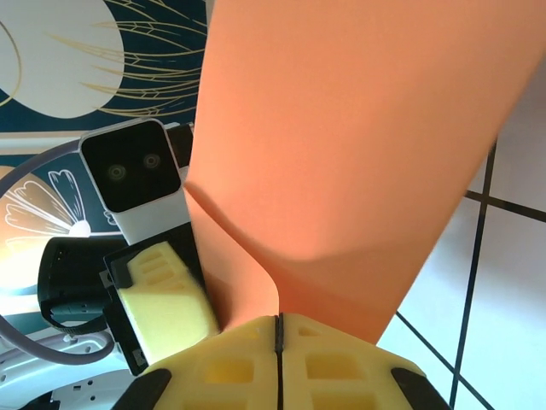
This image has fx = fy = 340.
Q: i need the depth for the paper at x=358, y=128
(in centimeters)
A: 9.8 cm
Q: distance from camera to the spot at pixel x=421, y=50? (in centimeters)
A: 8.5 cm
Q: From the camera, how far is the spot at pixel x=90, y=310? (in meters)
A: 0.232 m
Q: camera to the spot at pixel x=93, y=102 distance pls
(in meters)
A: 0.662 m
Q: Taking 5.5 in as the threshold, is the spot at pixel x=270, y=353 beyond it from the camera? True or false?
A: false
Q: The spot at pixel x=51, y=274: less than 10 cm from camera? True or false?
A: false
